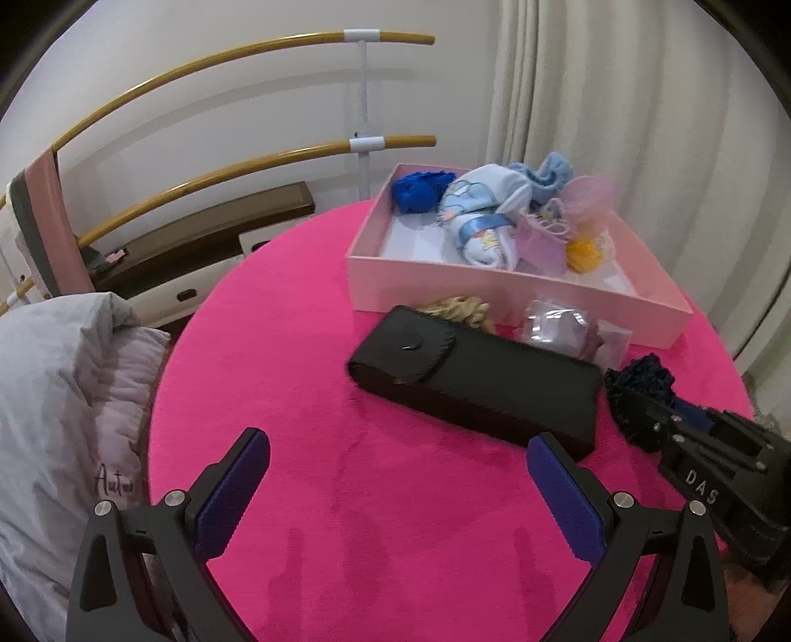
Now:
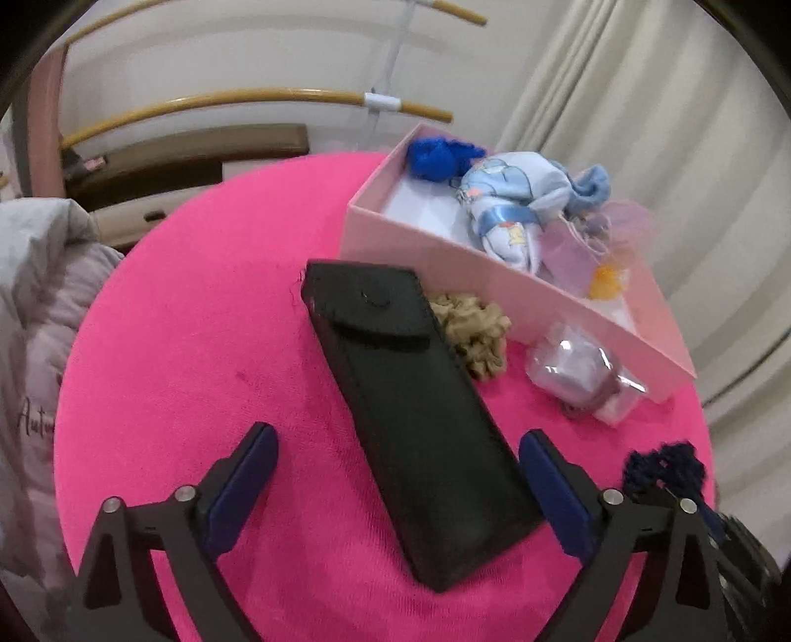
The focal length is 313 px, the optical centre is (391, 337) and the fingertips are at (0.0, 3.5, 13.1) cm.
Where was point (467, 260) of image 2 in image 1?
[456, 272]
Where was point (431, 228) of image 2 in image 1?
[422, 255]
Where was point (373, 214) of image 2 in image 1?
[370, 258]
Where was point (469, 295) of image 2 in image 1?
[456, 297]
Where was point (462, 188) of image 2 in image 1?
[440, 214]
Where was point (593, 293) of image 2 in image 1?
[580, 267]
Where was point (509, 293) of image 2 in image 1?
[494, 290]
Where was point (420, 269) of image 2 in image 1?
[421, 292]
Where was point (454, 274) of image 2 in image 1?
[447, 287]
